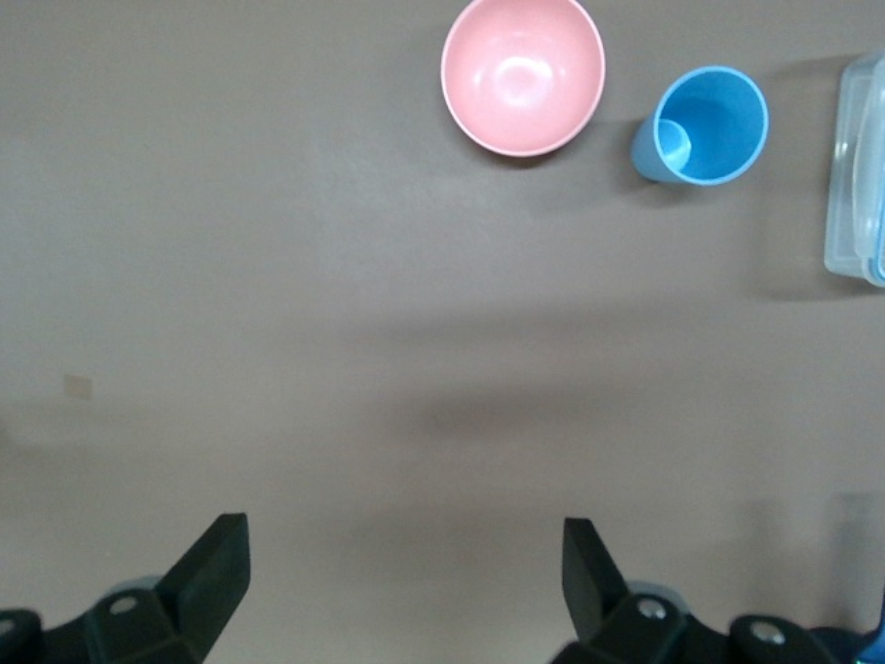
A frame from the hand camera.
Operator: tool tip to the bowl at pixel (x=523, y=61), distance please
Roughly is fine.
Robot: about 17 inches
